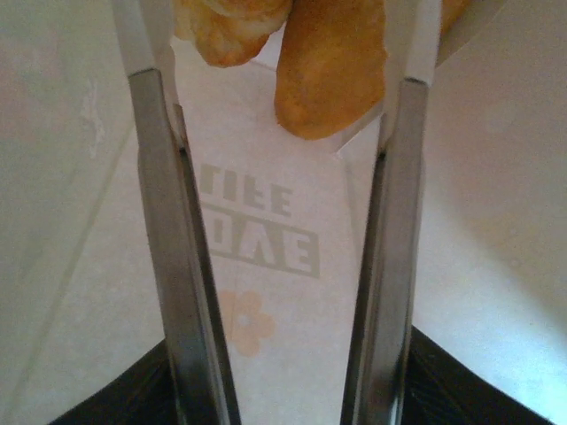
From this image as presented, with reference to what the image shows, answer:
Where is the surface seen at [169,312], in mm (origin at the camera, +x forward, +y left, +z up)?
(72, 24, -20)

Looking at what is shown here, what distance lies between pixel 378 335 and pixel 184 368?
40 mm

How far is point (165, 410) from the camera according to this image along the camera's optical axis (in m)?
0.062

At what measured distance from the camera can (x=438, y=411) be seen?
2.20 inches

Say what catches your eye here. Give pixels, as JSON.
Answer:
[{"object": "paper bag", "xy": [266, 292]}]

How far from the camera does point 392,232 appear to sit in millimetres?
77

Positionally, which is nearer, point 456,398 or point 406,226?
point 456,398

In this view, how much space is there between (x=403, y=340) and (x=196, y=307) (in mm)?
45

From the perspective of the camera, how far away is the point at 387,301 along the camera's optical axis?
74mm

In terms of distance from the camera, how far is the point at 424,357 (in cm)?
6.7

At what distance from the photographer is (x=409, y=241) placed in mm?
77

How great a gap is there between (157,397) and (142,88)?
0.066 metres

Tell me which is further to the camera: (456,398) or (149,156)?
(149,156)

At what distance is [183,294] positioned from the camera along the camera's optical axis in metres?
0.073

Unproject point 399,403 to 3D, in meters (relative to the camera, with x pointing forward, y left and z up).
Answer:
(0.067, -0.023, -0.037)

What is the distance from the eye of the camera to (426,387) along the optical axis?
61 mm

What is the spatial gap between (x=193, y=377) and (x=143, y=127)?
5.5 centimetres
